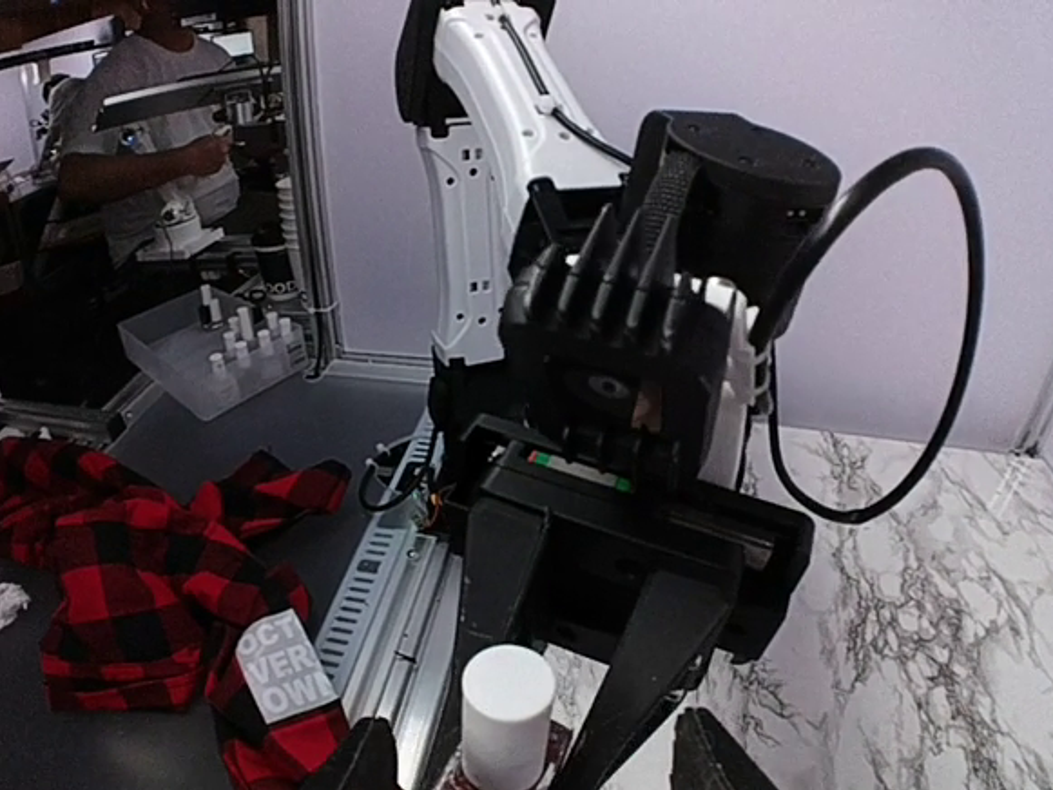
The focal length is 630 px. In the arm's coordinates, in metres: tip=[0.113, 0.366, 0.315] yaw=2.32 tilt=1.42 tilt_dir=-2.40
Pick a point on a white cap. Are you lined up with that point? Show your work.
White cap: pixel (510, 680)
Where the gripper would land if lowered straight down: (534, 752)
Offset right in the image ≈ -0.005 m
Offset up in the image ≈ 0.008 m
Image right, in the arm's axes = (cos(yaw), sin(yaw)) = (cos(2.32), sin(2.32)) = (-0.681, 0.732)
Image up, in the arm's axes = (-sin(yaw), cos(yaw)) = (-0.732, -0.681)
Move = offset right × image right + offset up × image up = -0.005 × (-0.681, 0.732) + 0.008 × (-0.732, -0.681) = (-0.002, -0.009) m
Target = tip + move = (0.113, 0.366) + (-0.002, -0.009) = (0.111, 0.357) m
Distance to move = √((-0.002)² + (-0.009)²) = 0.009 m
Lined up (within 0.02 m)? 0.009 < 0.02, so yes
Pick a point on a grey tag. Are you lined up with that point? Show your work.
Grey tag: pixel (280, 665)
Where the gripper would land if lowered straight down: (534, 752)
Offset right in the image ≈ -0.149 m
Offset up in the image ≈ 0.164 m
Image right, in the arm's axes = (cos(yaw), sin(yaw)) = (cos(2.32), sin(2.32)) = (-0.681, 0.732)
Image up, in the arm's axes = (-sin(yaw), cos(yaw)) = (-0.732, -0.681)
Move = offset right × image right + offset up × image up = -0.149 × (-0.681, 0.732) + 0.164 × (-0.732, -0.681) = (-0.019, -0.221) m
Target = tip + move = (0.113, 0.366) + (-0.019, -0.221) = (0.094, 0.145) m
Distance to move = √((-0.019)² + (-0.221)²) = 0.222 m
Lined up (within 0.02 m)? 0.222 ≥ 0.02, so no
